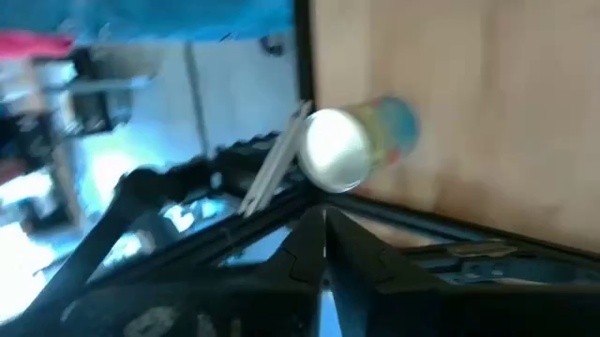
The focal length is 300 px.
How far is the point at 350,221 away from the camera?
0.087m

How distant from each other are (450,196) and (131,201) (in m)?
0.434

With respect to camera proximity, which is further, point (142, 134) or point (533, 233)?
point (142, 134)

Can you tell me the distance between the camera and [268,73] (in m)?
1.435

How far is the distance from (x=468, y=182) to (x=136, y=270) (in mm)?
300

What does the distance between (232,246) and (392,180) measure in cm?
18.0

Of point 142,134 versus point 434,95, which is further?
point 142,134

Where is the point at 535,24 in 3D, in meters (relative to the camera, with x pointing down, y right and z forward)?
(-0.100, 0.167, 0.210)

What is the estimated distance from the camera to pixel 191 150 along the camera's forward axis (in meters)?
2.246

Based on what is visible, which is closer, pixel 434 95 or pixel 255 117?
pixel 434 95

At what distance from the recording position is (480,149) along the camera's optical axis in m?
0.258

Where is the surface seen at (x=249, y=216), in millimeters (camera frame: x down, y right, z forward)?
(54, -53, 324)

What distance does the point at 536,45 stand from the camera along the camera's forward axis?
0.699 ft

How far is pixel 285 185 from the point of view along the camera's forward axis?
370 mm

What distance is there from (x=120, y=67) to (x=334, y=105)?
2926 mm

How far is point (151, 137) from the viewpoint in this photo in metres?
2.633

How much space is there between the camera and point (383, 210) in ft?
1.071
